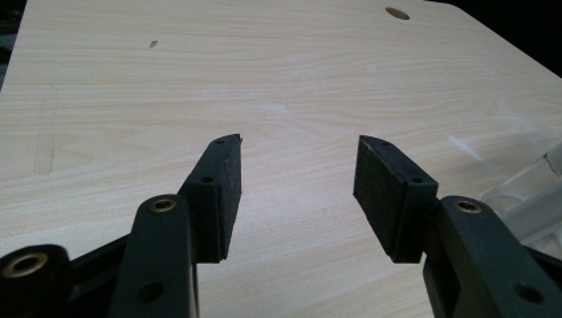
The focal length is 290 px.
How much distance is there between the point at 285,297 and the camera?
0.544 feet

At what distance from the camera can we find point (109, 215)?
0.171 metres

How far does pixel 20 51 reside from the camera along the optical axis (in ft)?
0.783

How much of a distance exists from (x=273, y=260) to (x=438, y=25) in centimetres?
58.3

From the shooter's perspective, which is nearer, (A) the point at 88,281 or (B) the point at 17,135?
(A) the point at 88,281

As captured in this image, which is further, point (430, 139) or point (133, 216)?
point (430, 139)

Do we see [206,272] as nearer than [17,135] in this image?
Yes

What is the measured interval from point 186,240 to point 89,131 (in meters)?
0.187

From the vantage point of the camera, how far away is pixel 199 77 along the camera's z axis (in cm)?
27.3

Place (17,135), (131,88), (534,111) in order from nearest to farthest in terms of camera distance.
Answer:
(17,135) < (131,88) < (534,111)

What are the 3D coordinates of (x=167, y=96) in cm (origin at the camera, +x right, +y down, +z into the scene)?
(-9.6, -5.4, 24.7)

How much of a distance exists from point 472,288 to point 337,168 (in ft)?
0.617

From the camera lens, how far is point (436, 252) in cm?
7.2

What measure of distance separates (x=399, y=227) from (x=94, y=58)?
0.935 feet

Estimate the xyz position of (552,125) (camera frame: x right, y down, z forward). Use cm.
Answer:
(37.9, -4.6, 39.7)

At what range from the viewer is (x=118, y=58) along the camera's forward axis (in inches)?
10.31

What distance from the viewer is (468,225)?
0.212 feet

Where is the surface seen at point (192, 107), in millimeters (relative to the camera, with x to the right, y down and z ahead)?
(-74, -43, 245)

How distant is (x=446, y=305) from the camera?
65mm

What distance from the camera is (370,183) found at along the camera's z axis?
0.326ft

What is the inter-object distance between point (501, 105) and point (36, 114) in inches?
20.52

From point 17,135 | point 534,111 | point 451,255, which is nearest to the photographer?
point 451,255

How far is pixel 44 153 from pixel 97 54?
0.116 m
